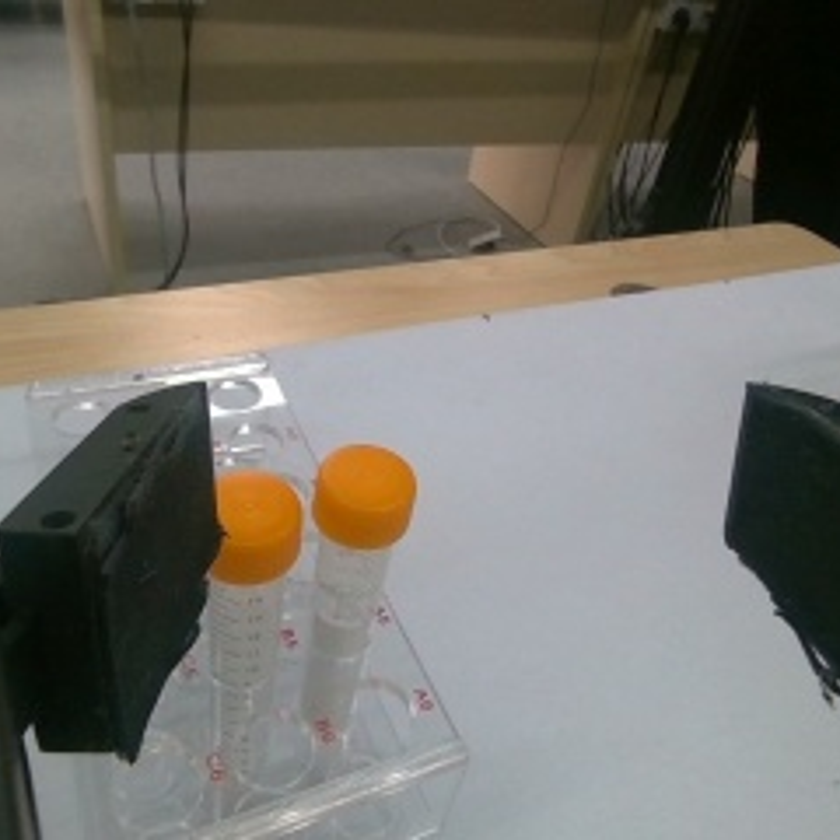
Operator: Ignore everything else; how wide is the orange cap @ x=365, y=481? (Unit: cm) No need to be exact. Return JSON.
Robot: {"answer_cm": 2}
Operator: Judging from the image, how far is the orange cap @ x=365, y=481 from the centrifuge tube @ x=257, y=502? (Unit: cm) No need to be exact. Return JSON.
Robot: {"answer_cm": 2}
